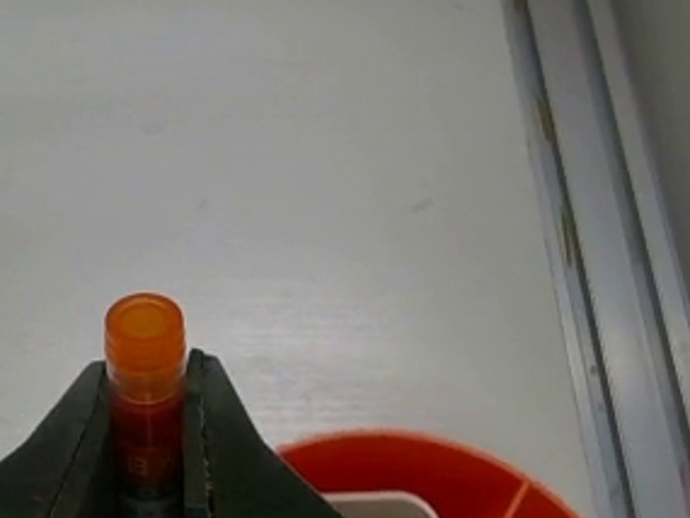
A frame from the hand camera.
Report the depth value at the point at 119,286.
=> 372 mm
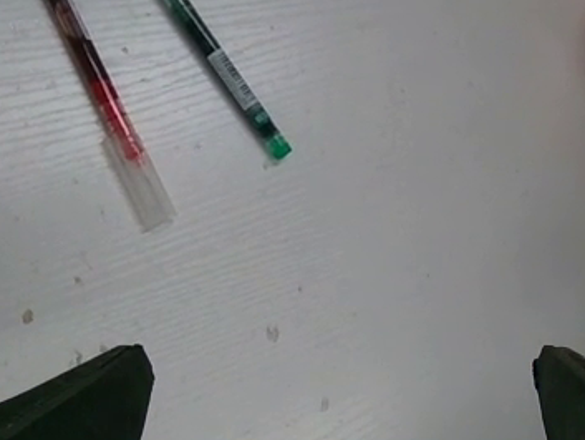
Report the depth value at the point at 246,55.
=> 335 mm
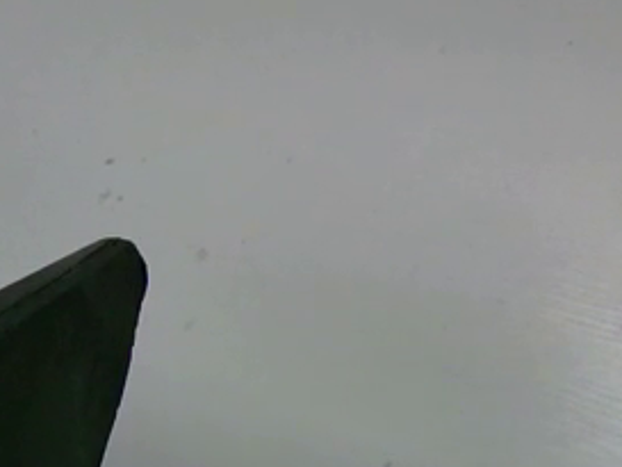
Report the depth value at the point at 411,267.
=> 543 mm
